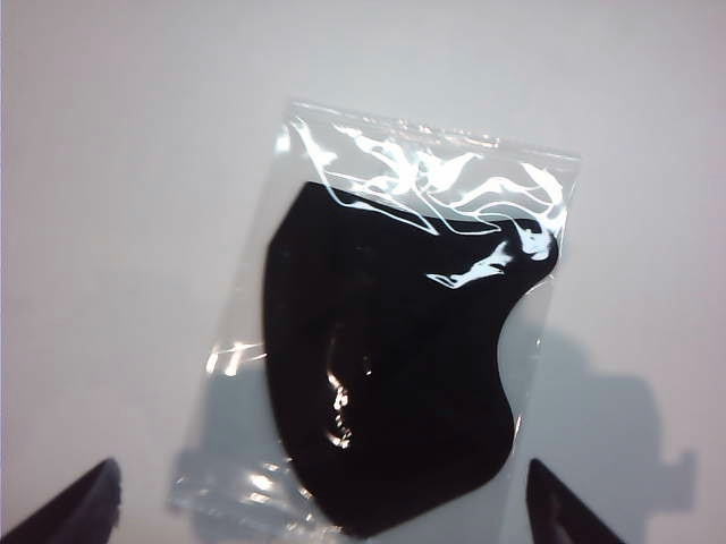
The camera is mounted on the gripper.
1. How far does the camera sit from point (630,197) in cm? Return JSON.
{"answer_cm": 20.1}
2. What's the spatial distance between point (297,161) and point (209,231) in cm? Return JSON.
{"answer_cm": 4.7}
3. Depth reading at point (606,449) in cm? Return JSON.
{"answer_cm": 18.9}
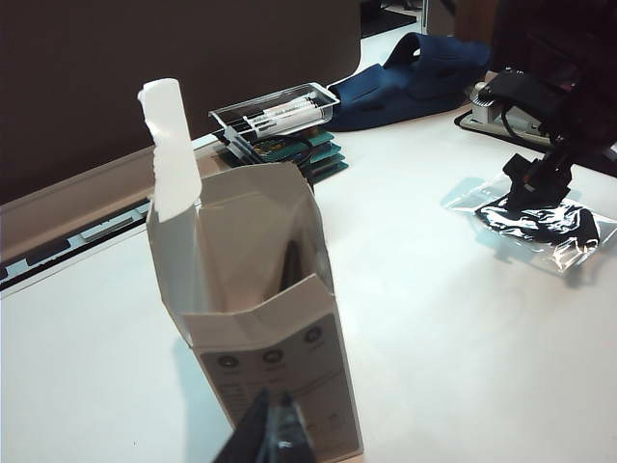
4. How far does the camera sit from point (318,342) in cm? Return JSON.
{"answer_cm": 23.5}
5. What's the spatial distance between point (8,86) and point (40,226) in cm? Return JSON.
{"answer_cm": 18.4}
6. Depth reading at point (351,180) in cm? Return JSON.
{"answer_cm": 62.8}
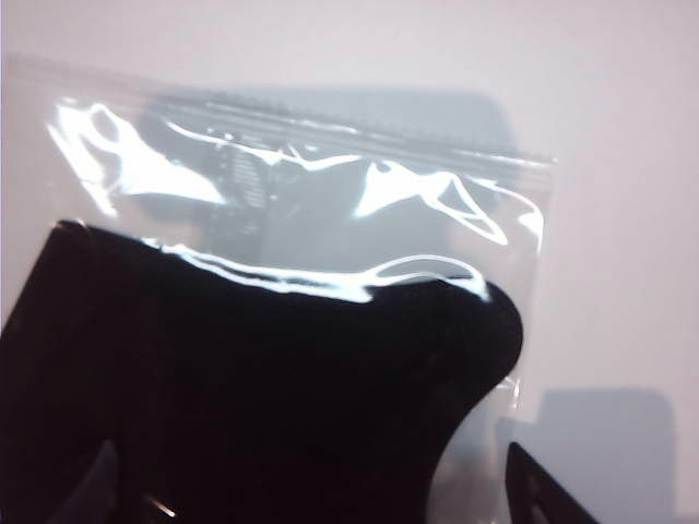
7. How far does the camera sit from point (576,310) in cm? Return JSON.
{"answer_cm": 11.3}
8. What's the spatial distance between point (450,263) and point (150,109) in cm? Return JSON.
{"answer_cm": 7.3}
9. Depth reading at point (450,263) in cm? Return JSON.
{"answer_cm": 11.0}
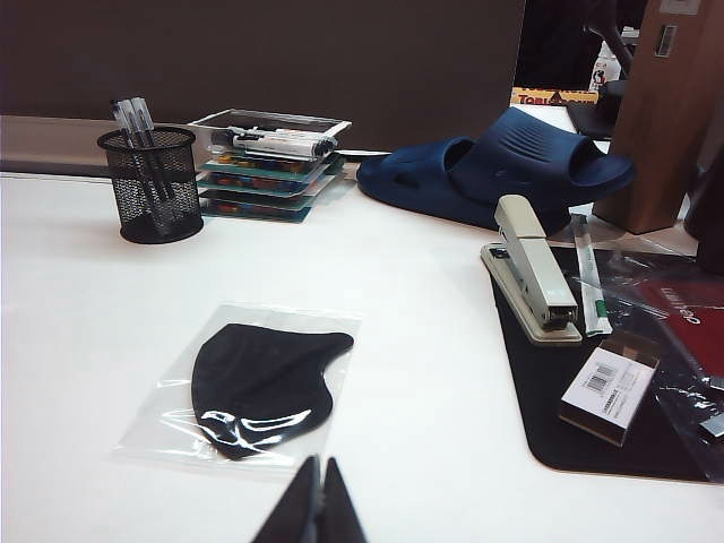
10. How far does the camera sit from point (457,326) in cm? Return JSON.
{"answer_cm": 41.0}
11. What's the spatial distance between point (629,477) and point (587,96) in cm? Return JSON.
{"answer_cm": 110.0}
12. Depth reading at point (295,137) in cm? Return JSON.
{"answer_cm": 63.4}
